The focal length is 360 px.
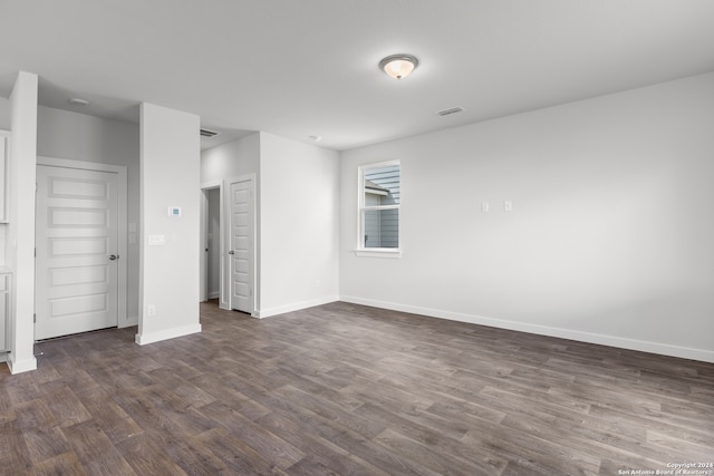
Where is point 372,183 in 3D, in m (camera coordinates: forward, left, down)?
(6.32, -0.26, -0.96)

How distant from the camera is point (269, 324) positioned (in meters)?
4.89

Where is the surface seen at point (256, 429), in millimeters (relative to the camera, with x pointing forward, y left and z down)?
(2283, 640, 1216)

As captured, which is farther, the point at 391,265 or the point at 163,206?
the point at 391,265

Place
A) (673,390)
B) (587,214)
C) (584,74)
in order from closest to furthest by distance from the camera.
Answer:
(673,390), (584,74), (587,214)

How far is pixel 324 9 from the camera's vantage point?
95.1 inches

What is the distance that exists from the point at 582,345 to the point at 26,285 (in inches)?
221

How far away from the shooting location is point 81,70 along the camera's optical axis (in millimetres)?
3311

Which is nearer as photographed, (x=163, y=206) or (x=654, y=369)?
(x=654, y=369)

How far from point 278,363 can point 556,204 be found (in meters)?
3.60

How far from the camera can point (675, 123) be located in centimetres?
358

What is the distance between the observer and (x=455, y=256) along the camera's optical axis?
513 cm

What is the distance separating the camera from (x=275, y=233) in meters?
5.50

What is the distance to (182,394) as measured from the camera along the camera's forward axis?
9.13ft

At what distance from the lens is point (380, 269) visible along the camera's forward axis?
19.6 ft

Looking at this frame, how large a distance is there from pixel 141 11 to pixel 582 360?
4.68 metres

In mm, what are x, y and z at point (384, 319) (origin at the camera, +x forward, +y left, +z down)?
(5219, -396, 1179)

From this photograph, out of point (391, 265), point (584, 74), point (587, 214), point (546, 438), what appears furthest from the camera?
point (391, 265)

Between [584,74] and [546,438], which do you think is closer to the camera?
[546,438]

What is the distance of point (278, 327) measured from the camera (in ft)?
15.7

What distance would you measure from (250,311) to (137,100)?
317 cm

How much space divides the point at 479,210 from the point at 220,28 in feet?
12.1

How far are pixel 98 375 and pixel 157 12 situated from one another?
9.74ft
